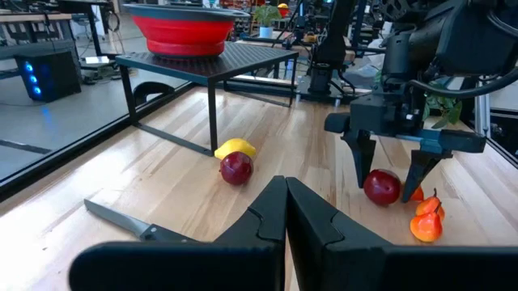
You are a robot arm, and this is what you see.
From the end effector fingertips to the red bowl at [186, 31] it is 39.1 cm.
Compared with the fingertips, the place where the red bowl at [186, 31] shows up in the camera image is higher.
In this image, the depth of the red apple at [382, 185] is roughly 34.9 cm.
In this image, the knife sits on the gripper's left.
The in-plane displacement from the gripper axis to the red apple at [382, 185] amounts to 15.2 cm to the right and 11.1 cm down.
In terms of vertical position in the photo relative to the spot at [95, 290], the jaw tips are further up.
